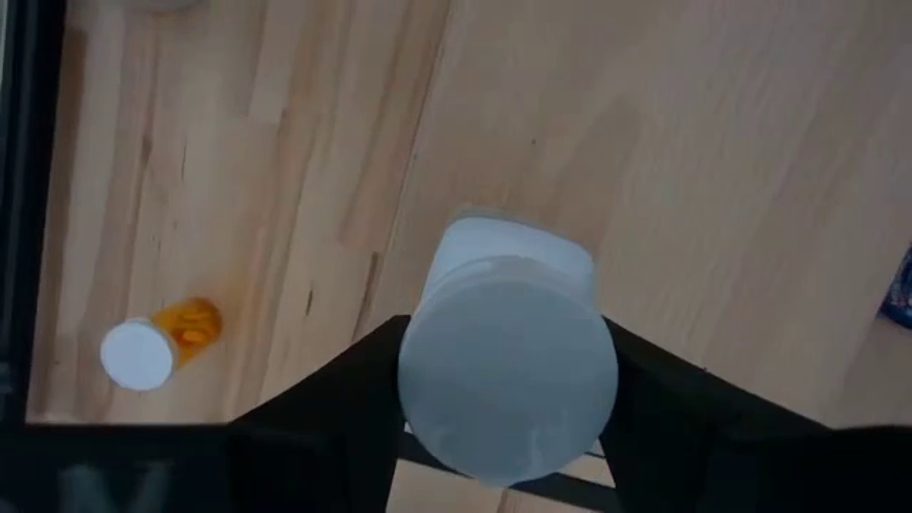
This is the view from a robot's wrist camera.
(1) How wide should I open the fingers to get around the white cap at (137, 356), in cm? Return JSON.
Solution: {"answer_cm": 4.3}
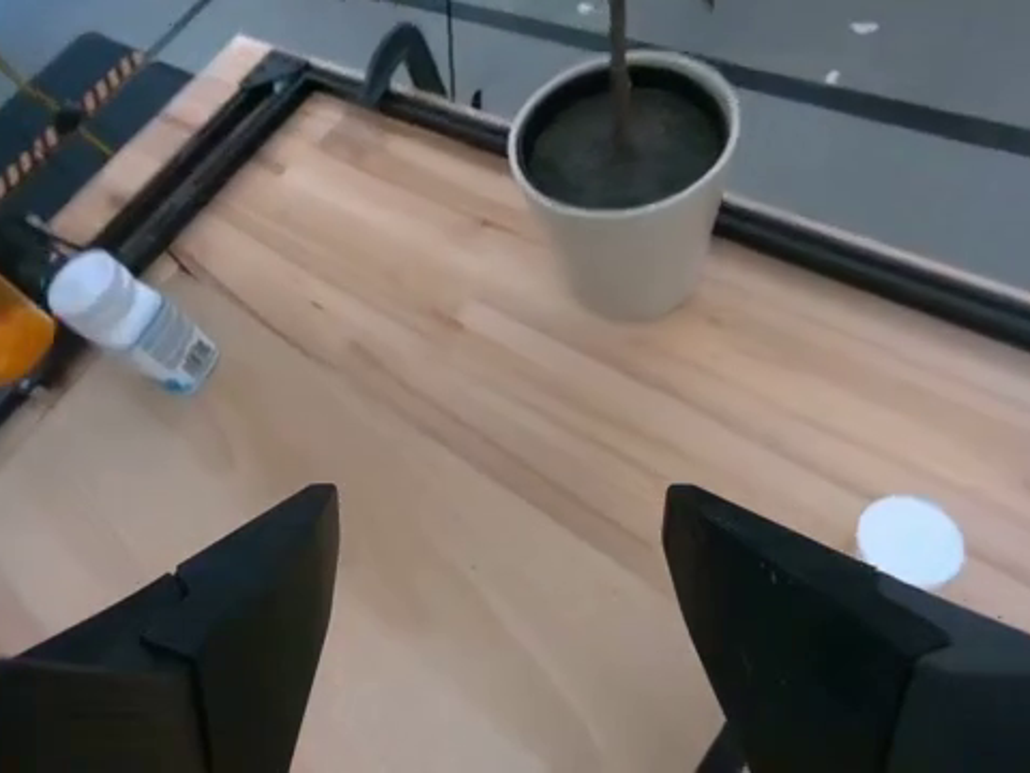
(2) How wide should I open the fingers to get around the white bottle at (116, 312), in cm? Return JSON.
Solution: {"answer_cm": 3.7}
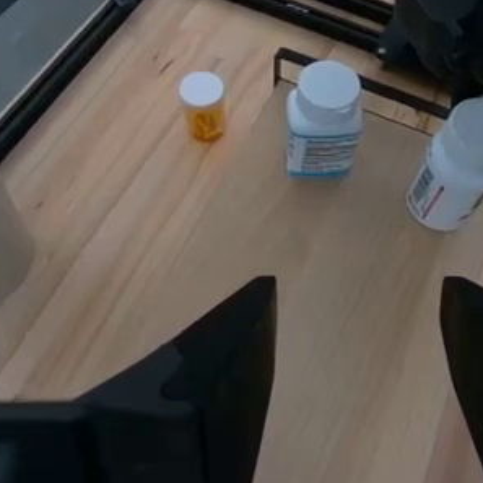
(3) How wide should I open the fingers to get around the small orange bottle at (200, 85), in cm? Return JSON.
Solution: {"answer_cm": 4.0}
